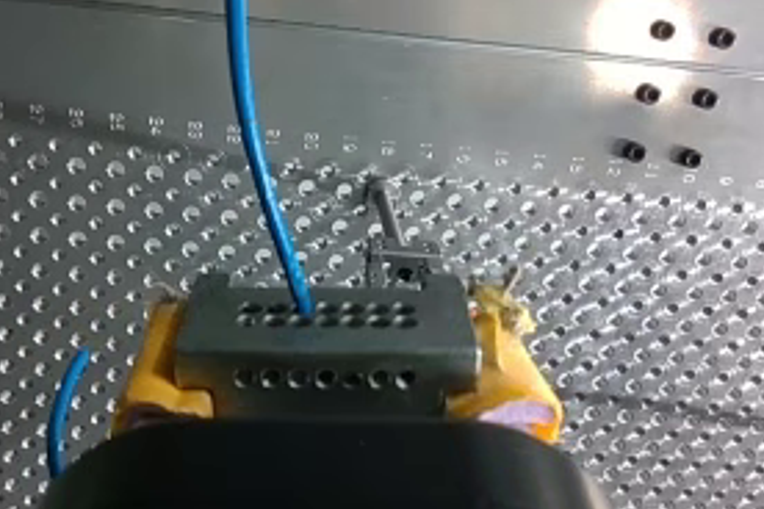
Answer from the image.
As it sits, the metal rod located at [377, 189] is 61 millimeters tall.
